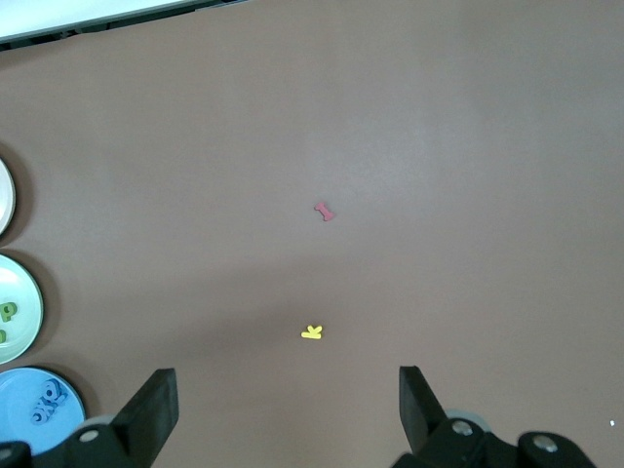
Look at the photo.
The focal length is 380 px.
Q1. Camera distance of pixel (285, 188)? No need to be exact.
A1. Approx. 0.63 meters

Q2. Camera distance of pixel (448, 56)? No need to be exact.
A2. Approx. 0.60 meters

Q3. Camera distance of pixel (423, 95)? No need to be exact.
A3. Approx. 0.61 meters

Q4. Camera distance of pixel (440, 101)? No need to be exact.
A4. Approx. 0.61 meters

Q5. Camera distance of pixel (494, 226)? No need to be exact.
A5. Approx. 0.62 meters

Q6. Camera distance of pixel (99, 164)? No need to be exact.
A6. Approx. 0.64 meters

